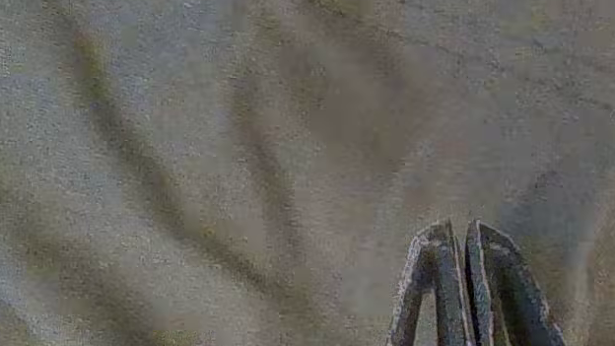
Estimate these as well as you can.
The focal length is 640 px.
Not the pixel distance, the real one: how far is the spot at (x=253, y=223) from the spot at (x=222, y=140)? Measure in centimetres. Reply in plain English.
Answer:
Roughly 1.9 cm.
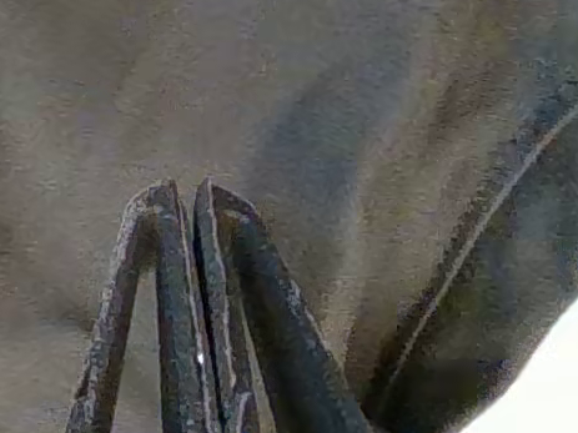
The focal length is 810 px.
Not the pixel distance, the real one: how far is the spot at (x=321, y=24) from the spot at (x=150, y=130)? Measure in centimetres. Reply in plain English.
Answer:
Roughly 3.5 cm.
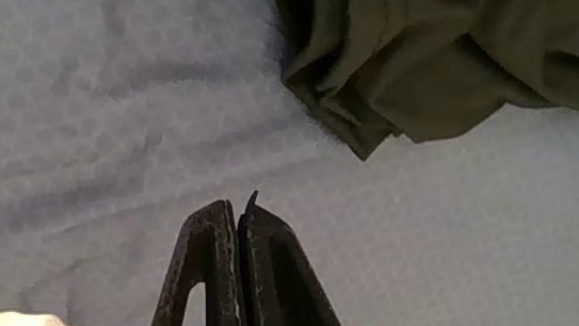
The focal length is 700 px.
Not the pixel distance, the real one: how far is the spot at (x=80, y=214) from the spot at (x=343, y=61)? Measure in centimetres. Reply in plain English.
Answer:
Roughly 10.8 cm.
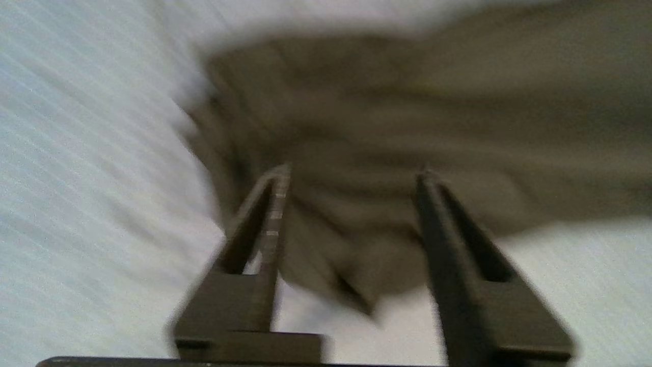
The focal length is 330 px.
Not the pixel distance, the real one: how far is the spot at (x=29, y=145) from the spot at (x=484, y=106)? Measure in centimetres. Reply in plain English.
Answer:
Roughly 24.9 cm.
